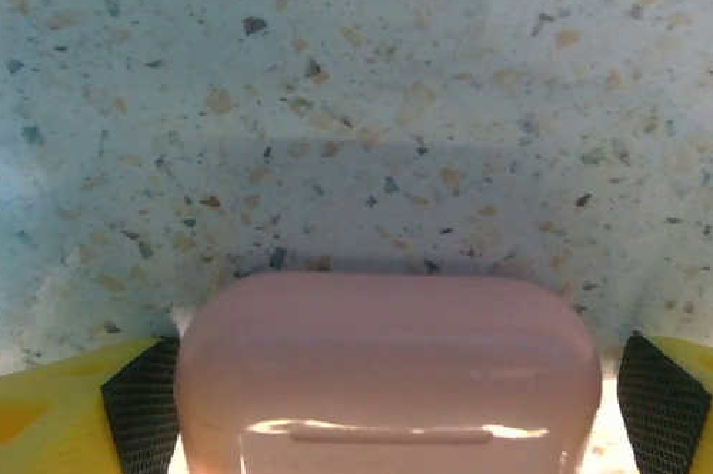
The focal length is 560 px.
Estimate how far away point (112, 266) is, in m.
0.085
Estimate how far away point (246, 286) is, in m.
0.079
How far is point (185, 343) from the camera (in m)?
0.077
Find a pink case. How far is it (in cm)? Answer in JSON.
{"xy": [387, 360], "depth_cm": 7.3}
